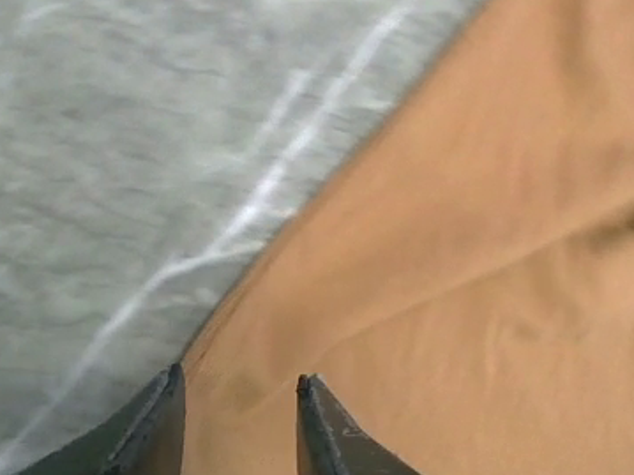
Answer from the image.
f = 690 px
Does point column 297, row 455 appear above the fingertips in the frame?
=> no
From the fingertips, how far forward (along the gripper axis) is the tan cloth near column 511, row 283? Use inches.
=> 4.3
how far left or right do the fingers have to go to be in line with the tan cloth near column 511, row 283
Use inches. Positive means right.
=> 4.1
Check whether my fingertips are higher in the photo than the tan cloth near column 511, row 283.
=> no
